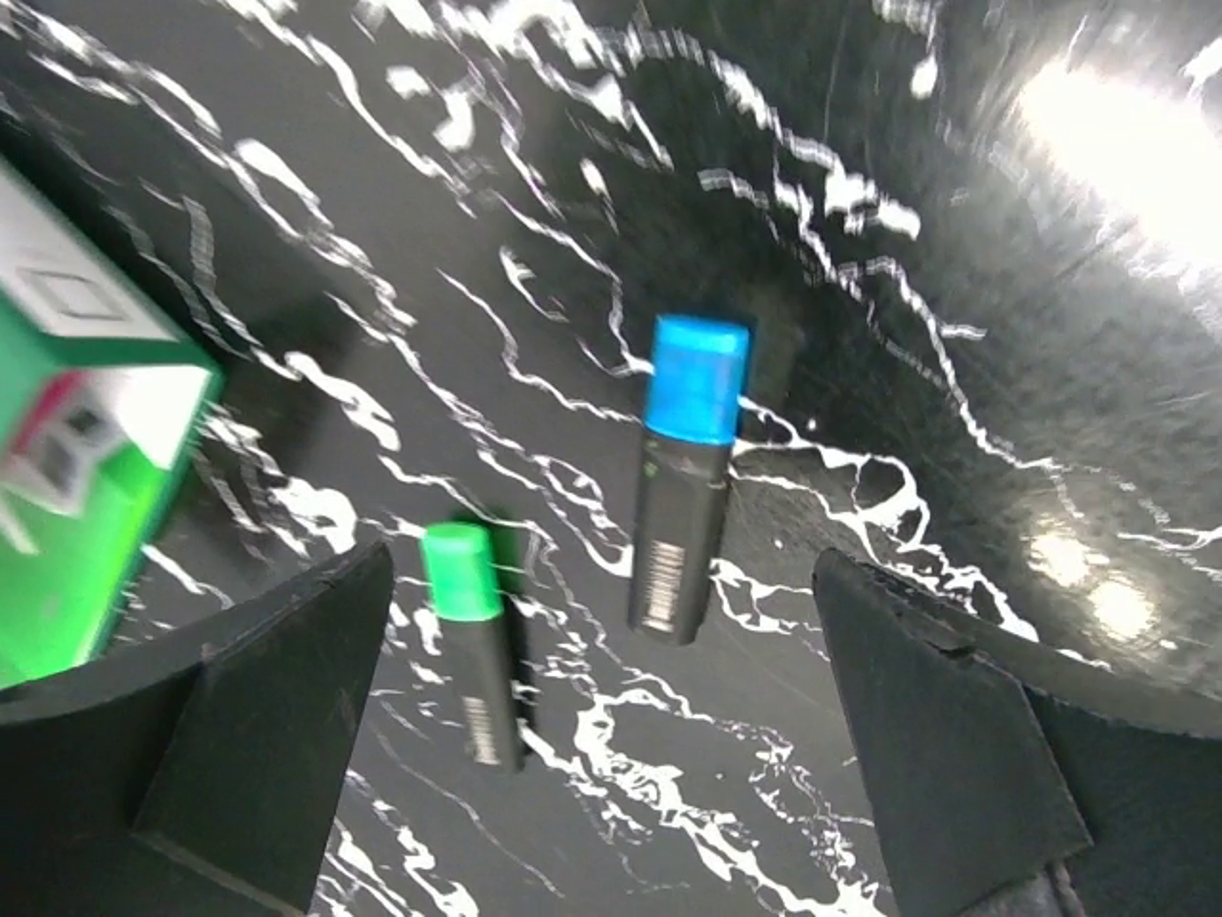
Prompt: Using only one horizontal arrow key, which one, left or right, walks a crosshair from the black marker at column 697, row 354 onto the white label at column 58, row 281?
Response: left

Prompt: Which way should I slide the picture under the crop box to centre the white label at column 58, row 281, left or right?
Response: right

